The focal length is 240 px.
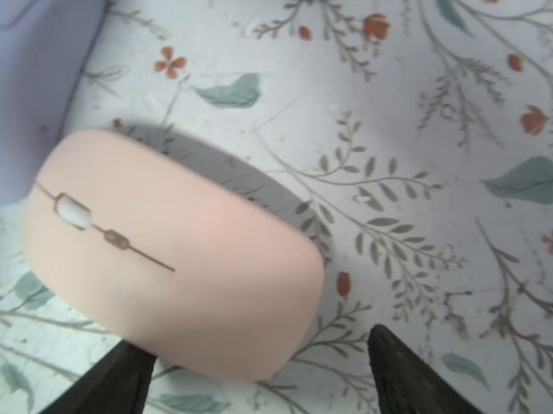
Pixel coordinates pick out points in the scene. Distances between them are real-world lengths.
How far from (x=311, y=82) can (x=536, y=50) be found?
0.329 feet

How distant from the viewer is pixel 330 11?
4.11 inches

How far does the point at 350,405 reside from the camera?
108 millimetres

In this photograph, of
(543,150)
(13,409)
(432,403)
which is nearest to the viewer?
(432,403)

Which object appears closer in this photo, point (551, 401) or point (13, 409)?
point (13, 409)

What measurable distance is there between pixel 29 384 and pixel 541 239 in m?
0.22

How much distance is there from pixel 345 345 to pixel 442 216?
6.7 centimetres

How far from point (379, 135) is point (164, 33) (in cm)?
10.0

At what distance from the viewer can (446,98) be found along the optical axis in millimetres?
110

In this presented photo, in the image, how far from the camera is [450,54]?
0.11m

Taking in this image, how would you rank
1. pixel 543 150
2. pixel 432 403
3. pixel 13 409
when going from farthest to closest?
1. pixel 543 150
2. pixel 13 409
3. pixel 432 403

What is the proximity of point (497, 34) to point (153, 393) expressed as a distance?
0.20m

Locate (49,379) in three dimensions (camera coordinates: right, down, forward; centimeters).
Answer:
(-9.3, 6.6, 9.4)

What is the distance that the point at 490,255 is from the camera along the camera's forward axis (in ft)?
0.37

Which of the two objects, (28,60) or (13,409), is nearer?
(28,60)

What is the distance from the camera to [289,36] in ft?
0.34

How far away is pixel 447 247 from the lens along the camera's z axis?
110 millimetres

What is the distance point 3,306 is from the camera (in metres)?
0.09

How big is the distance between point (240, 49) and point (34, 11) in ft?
0.22

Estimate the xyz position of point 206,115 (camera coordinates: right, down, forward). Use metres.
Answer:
(-0.030, -0.036, 0.101)

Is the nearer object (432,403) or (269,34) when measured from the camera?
(432,403)

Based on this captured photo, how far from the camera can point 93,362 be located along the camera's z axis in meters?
0.10

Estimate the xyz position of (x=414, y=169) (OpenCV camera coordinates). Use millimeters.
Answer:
(59, -15, 109)
